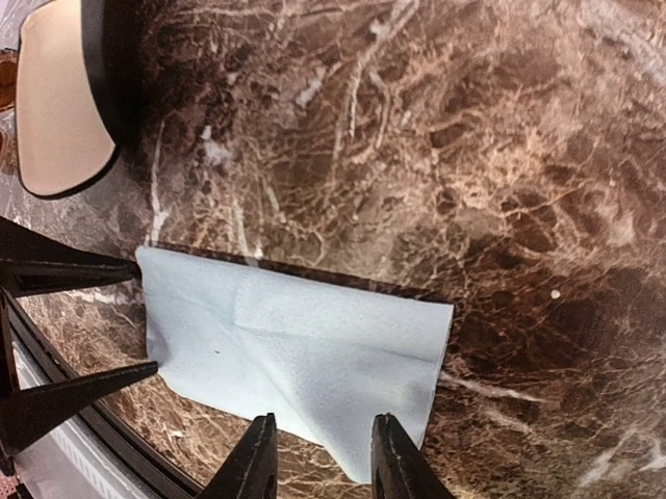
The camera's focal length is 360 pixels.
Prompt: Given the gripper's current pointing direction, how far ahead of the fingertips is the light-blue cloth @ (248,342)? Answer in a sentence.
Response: The forward offset of the light-blue cloth @ (248,342) from the gripper's fingertips along the gripper's axis is 1.5 in.

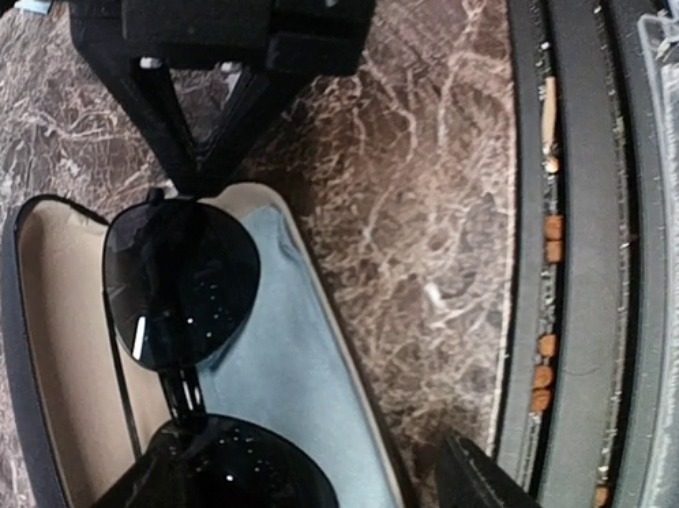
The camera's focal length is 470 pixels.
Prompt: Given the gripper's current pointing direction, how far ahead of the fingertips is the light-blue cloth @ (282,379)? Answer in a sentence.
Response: The forward offset of the light-blue cloth @ (282,379) from the gripper's fingertips along the gripper's axis is 2.0 in.

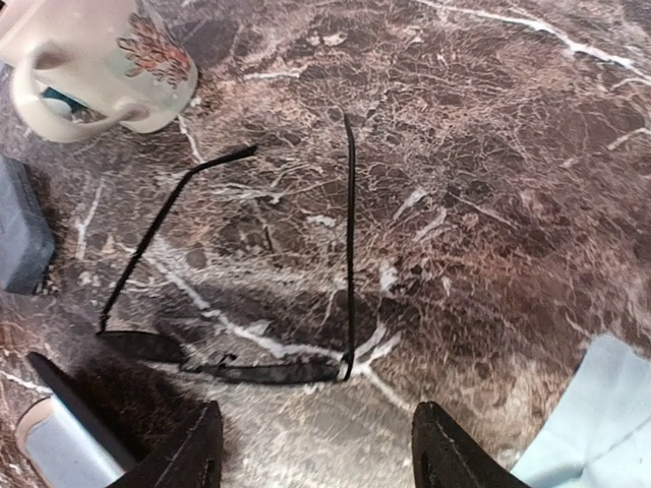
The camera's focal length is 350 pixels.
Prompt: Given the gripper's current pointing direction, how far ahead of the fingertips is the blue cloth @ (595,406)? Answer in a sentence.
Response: The forward offset of the blue cloth @ (595,406) from the gripper's fingertips along the gripper's axis is 0.8 in.

